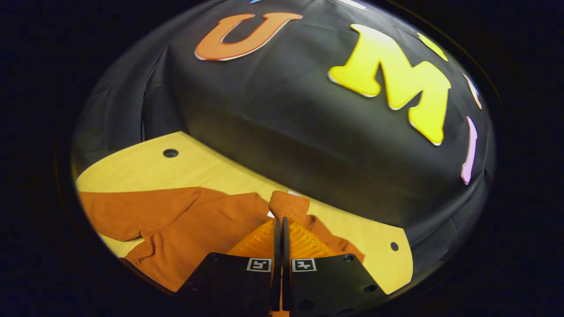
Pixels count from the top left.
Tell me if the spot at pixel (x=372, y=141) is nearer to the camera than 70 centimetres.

Yep.

